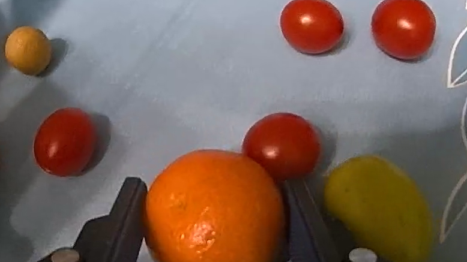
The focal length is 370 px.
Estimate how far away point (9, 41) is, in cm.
16.8
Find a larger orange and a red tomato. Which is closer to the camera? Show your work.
Larger orange: at (213, 205), depth ≈ 9.5 cm
Red tomato: at (63, 146), depth ≈ 13.6 cm
Comparison: 9.5 < 13.6
Closer to the camera: larger orange
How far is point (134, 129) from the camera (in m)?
0.158
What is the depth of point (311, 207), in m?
0.097
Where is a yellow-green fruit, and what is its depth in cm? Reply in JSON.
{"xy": [370, 195], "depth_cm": 10.2}
